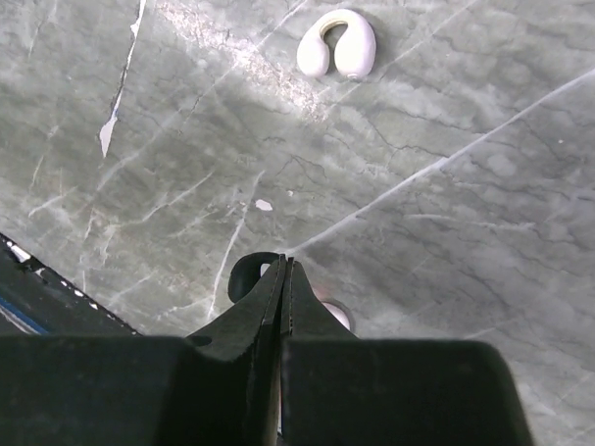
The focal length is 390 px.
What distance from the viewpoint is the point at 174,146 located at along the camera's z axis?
0.592 feet

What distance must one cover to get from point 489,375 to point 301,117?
0.136m

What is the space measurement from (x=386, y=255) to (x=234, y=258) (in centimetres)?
7.6

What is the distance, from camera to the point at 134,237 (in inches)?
8.42

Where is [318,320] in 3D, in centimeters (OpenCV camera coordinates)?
(0.5, 2.2, 8.8)

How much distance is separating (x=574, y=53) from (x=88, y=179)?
22.0 cm

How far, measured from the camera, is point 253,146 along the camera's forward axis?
0.167 metres

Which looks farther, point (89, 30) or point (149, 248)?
point (149, 248)

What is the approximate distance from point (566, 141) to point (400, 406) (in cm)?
13.5

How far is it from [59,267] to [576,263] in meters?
0.280

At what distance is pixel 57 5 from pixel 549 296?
24.3cm

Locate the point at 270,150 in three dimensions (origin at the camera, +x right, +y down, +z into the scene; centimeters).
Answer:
(-1.2, -3.1, 16.5)

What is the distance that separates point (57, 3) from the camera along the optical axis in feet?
0.556

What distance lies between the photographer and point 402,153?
0.147 meters

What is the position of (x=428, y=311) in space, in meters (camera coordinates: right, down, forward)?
(0.059, 0.040, 0.172)

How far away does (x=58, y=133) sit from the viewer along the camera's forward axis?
20.1 centimetres

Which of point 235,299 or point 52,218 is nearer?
point 235,299

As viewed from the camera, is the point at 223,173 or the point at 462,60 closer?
the point at 462,60

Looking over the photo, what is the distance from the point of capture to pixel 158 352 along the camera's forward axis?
33 mm

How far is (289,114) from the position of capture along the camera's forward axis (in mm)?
156

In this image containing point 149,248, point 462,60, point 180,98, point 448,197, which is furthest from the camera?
point 149,248

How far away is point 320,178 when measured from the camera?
6.42 inches

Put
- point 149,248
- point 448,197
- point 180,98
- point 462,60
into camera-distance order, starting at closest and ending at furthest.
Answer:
point 462,60
point 448,197
point 180,98
point 149,248
